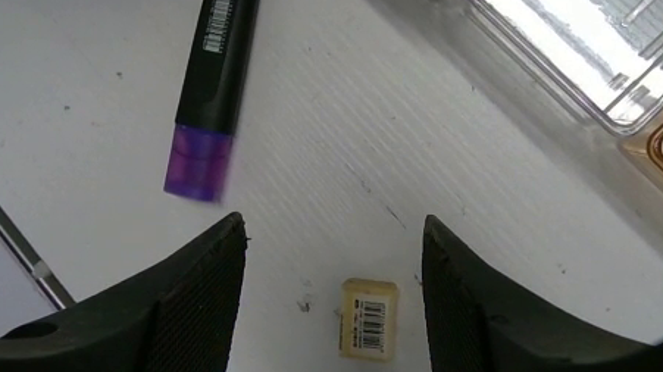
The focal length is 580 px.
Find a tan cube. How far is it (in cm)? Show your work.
Pixel: (368, 318)
Edges: (365, 359), (370, 280)
Apparent span = √((370 - 365)² + (359 - 280)²) = 79 px
Real span ≈ 3.4 cm
Depth = focal length × real span / apparent span = 580 × 3.4 / 79 = 25.0 cm
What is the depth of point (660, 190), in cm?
22.6
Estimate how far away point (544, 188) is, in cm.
23.7
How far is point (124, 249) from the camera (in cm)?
28.7
